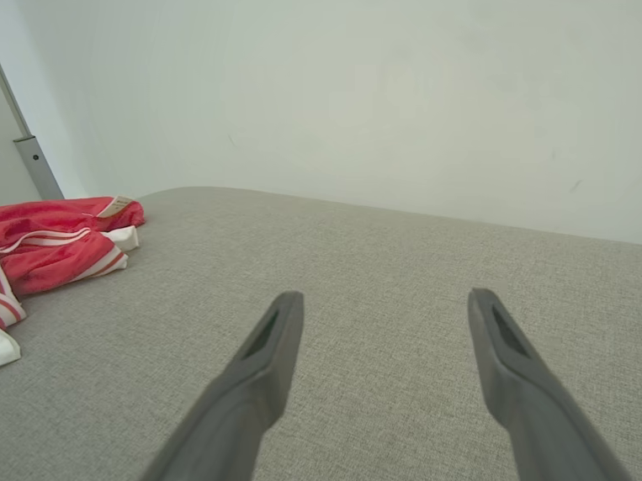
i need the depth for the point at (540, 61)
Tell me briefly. Estimated at 467 millimeters.
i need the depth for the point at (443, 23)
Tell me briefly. Estimated at 521 millimeters.
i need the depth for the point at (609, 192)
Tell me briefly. Estimated at 463 millimeters.
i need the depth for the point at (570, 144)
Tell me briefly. Estimated at 474 millimeters.
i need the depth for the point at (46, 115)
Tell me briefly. Estimated at 1142 millimeters.
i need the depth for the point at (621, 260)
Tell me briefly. Estimated at 298 millimeters.
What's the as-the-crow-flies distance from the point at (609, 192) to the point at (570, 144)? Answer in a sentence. I get 78 millimeters.
